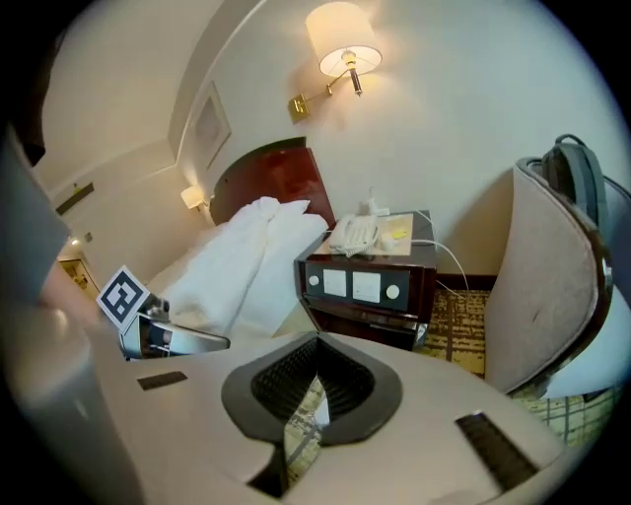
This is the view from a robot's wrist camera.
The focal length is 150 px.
the surface at 365,264 / the surface at 312,171 distance ... 666 mm
the surface at 303,128 to the surface at 411,166 straight line ... 608 mm
Distance (the surface at 352,288, the surface at 230,224) ... 669 mm
the surface at 352,288 range from camera ... 475 mm
